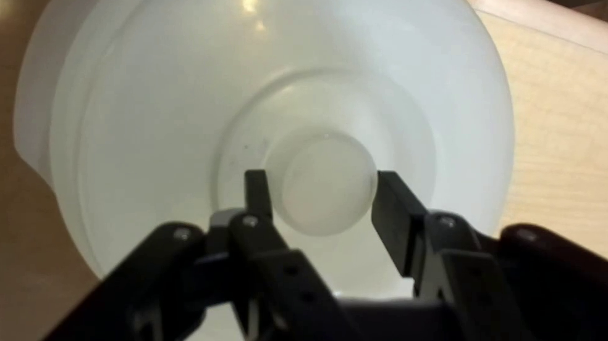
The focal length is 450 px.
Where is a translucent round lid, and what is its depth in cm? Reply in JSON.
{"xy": [300, 64], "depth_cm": 16.9}
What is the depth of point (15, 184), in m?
0.29
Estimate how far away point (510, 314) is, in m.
0.08
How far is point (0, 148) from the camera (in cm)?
27.9
